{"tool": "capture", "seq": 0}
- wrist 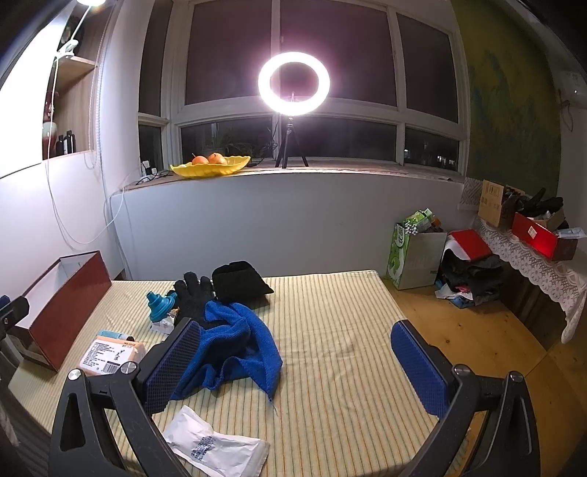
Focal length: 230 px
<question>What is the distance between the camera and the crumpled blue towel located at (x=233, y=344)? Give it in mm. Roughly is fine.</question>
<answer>287 mm.</answer>
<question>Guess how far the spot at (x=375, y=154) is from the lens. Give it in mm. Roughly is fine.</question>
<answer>1432 mm.</answer>
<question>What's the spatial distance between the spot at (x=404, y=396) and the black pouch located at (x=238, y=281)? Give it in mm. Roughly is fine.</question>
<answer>358 mm.</answer>
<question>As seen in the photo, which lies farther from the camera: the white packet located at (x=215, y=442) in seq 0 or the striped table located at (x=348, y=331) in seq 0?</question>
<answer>The striped table.</answer>
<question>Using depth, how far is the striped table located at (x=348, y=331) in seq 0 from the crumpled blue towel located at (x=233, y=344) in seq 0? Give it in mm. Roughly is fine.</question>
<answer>181 mm.</answer>
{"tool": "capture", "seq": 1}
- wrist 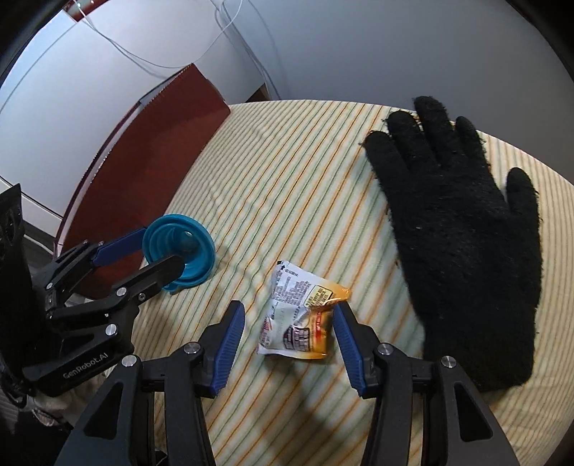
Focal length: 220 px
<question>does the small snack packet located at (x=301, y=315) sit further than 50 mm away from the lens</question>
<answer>Yes.</answer>
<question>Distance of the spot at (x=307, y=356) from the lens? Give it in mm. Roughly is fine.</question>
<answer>110 mm.</answer>
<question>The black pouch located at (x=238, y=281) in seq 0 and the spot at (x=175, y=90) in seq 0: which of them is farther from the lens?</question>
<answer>The spot at (x=175, y=90) in seq 0.</answer>
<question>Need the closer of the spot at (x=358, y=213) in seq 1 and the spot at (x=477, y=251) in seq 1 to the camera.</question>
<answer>The spot at (x=477, y=251) in seq 1.</answer>
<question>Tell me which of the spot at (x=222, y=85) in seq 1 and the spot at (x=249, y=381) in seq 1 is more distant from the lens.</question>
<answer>The spot at (x=222, y=85) in seq 1.</answer>
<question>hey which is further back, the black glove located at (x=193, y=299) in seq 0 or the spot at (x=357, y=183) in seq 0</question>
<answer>The spot at (x=357, y=183) in seq 0.</answer>
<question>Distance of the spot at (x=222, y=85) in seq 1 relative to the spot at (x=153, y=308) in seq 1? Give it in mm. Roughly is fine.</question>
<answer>551 mm.</answer>
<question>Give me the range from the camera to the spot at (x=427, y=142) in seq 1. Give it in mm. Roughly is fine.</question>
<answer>120 mm.</answer>
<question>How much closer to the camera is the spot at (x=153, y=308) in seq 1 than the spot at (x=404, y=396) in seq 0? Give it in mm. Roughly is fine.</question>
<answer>37 mm.</answer>
